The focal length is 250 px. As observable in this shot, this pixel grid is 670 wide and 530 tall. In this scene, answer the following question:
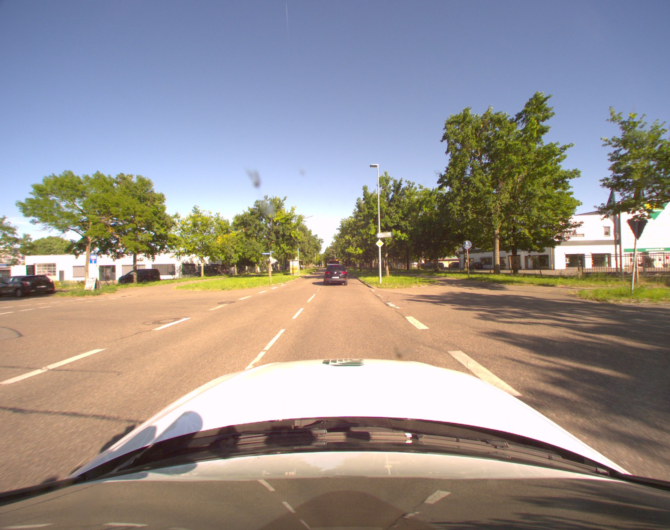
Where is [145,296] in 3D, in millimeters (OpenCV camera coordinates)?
(-12572, 2123, 16232)

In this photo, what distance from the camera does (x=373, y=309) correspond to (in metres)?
8.65

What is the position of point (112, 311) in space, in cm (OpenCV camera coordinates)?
(-903, 187, 996)

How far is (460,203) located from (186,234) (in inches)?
1314

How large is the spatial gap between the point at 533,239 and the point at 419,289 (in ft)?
48.8

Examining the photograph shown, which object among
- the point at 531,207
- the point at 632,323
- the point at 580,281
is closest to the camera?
the point at 632,323

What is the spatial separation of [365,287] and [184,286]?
15.1 metres

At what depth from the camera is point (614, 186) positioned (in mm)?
11893

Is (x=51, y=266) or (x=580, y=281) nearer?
(x=580, y=281)

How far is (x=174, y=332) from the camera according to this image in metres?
6.29

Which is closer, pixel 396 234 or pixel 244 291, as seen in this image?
pixel 244 291

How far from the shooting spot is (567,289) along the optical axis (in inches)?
488

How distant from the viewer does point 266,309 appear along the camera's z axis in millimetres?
9144

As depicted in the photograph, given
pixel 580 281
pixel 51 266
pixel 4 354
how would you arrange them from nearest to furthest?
pixel 4 354 → pixel 580 281 → pixel 51 266

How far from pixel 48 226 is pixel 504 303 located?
84.6 feet

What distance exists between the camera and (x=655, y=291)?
9.93 m

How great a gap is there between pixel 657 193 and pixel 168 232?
32.1 metres

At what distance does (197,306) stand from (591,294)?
1643 centimetres

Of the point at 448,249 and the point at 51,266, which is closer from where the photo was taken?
the point at 448,249

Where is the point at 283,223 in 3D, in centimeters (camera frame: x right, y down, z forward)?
(-639, -444, 2843)

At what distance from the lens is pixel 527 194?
16.9 meters

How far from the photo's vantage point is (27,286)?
61.6 feet

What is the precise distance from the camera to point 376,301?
1076 cm
